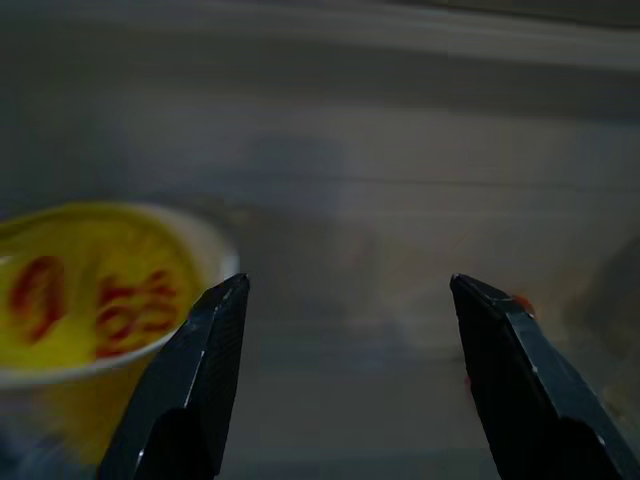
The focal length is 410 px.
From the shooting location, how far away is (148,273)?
0.553ft

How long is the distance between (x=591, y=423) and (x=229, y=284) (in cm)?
9.3

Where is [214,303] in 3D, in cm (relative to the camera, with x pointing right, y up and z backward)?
(-2.4, -1.4, -9.0)

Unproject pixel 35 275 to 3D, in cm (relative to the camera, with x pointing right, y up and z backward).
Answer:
(-11.5, -1.4, -16.2)

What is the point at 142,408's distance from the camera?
0.064 m

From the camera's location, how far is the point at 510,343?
7.3 centimetres

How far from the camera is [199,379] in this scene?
0.068 meters

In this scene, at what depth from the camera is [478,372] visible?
0.286 feet

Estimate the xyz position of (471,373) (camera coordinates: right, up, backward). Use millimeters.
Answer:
(34, -31, -94)

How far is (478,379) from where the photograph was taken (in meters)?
0.088

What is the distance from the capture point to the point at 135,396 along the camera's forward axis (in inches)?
2.65

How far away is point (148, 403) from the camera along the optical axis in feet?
0.211

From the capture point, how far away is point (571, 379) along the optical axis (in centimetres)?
6.2
